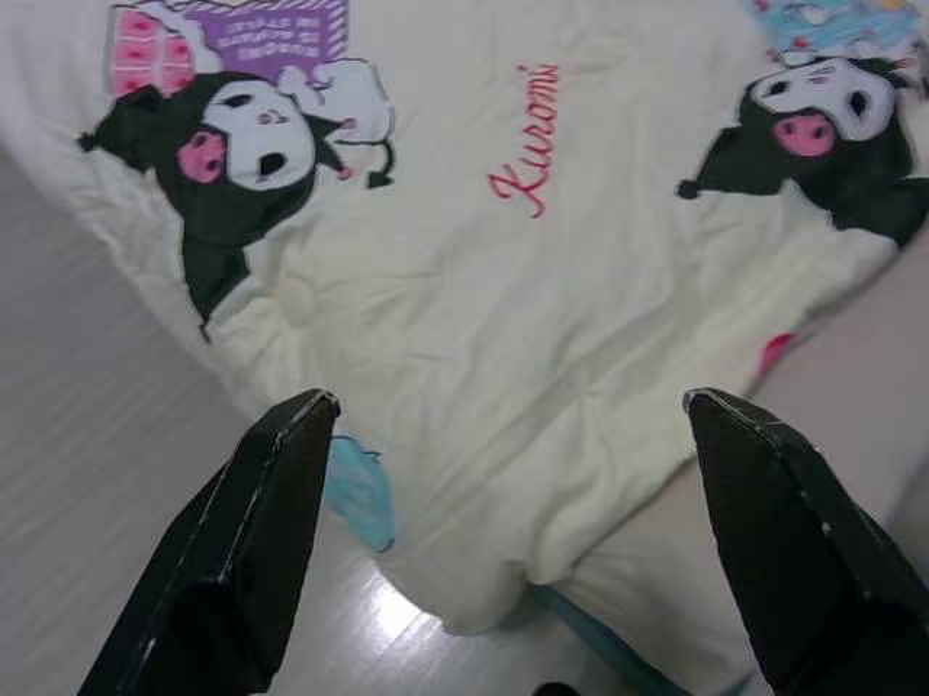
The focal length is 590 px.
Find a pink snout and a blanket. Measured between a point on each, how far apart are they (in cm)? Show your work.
Pink snout: at (807, 137), depth ≈ 44.1 cm
Blanket: at (404, 206), depth ≈ 41.9 cm
Gap in the image plane ≈ 30.5 cm
Depth gap = 44.1 − 41.9 = 2.2 cm
Total distance = √(gap in the image plane² + depth gap²) = √(30.5² + 2.2²) = 30.6 cm
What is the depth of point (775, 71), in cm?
46.9
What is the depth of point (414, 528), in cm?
39.6
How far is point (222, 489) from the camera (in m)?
0.08
